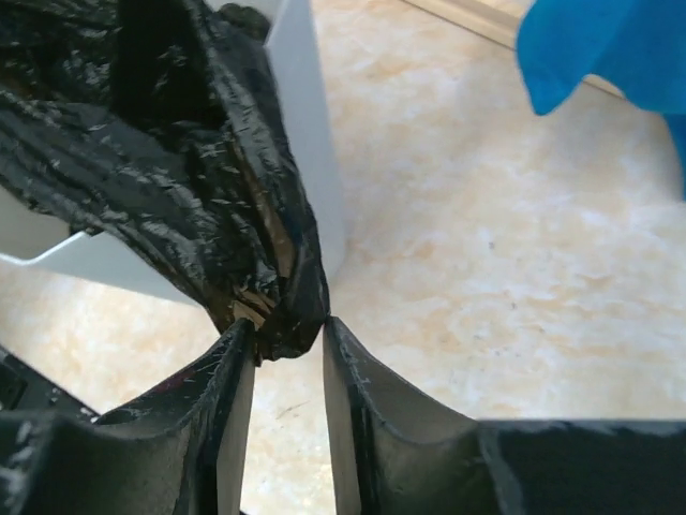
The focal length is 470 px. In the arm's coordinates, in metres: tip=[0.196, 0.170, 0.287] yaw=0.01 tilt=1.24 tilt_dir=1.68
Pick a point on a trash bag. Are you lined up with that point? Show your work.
Trash bag: at (112, 149)
Spot straight below the gripper: (288, 324)
Gap right in the image ≈ -0.055 m
Gap up in the image ≈ 0.058 m
Image right, in the arm's axes = (cos(yaw), sin(yaw)) = (cos(0.01), sin(0.01)) = (1.000, 0.010)
Image up, in the arm's axes = (-sin(yaw), cos(yaw)) = (-0.010, 1.000)
Move = gap right × image right + gap up × image up = -0.055 × (1.000, 0.010) + 0.058 × (-0.010, 1.000) = (-0.056, 0.057) m
Target = tip + move = (0.196, 0.170) + (-0.056, 0.057) = (0.140, 0.227) m
Length of the move = √((-0.056)² + 0.057²) = 0.080 m
Lined up (within 0.02 m)? 0.080 ≥ 0.02, so no
